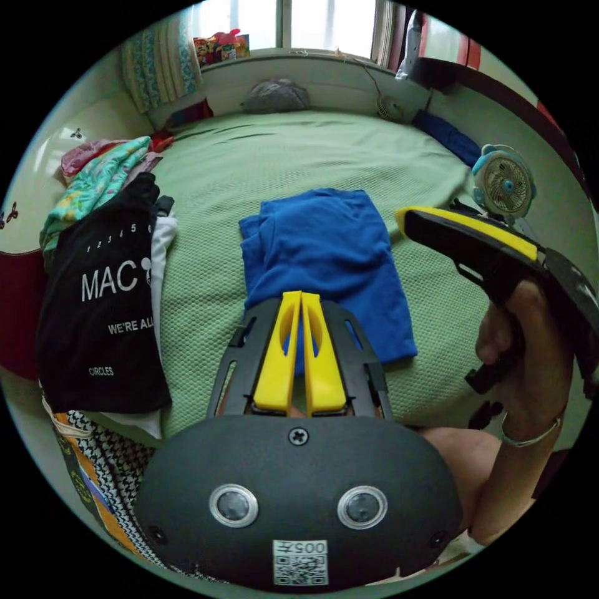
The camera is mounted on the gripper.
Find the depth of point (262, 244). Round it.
26 centimeters
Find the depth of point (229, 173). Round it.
38 centimeters
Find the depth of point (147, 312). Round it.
20 centimeters
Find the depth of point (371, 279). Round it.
27 centimeters
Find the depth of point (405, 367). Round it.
23 centimeters
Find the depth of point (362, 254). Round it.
27 centimeters
